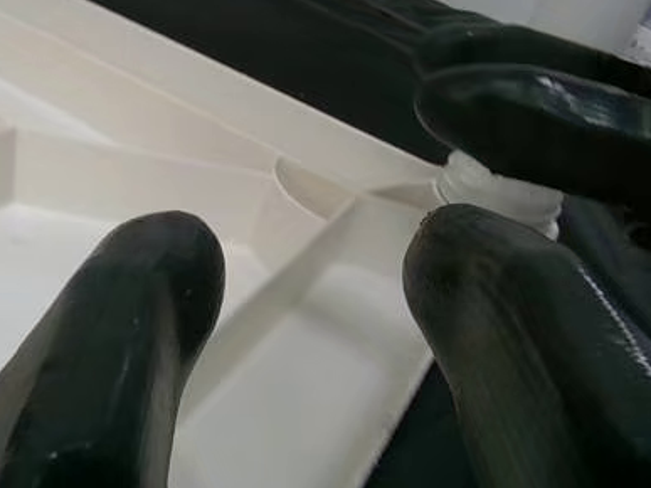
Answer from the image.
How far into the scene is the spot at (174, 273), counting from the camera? 7.7 cm
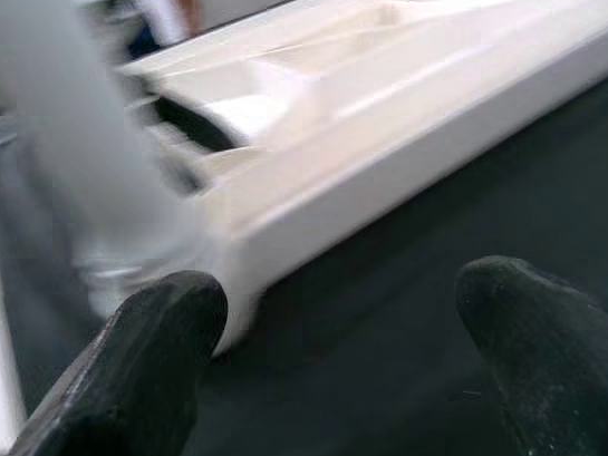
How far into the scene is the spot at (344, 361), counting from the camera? 15.2 cm
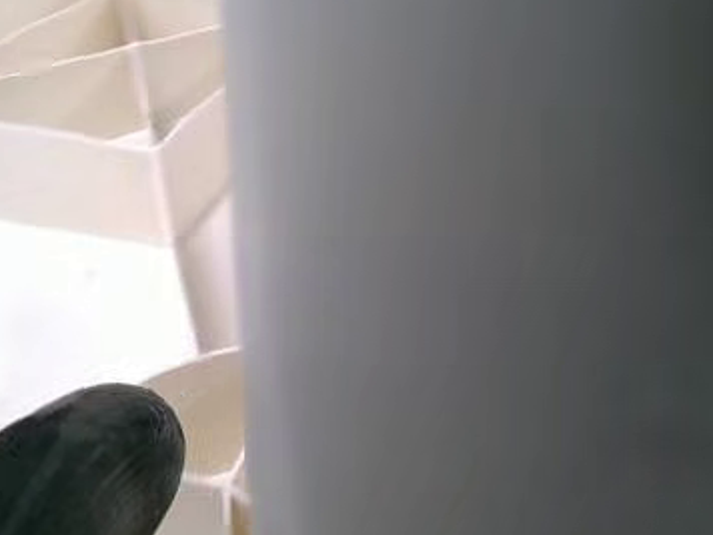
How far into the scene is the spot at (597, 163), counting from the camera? 4.9 cm
